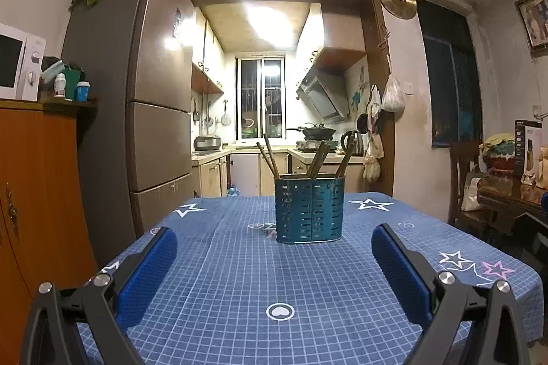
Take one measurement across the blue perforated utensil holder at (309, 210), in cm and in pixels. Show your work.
Physical size ≈ 14.2 cm
Edges: (275, 209), (343, 208)
Size in the image = √((343 - 275)² + (209 - 208)²) = 68 px
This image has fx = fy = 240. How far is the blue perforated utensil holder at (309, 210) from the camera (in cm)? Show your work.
Distance = focal length · physical size / size in the image = 240 · 14.2 / 68 = 50.1 cm
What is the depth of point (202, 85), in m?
2.842
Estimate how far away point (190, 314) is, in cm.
24.8
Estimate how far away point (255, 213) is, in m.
0.691
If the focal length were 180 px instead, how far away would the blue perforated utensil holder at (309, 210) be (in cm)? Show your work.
Distance = focal length · physical size / size in the image = 180 · 14.2 / 68 = 37.6 cm
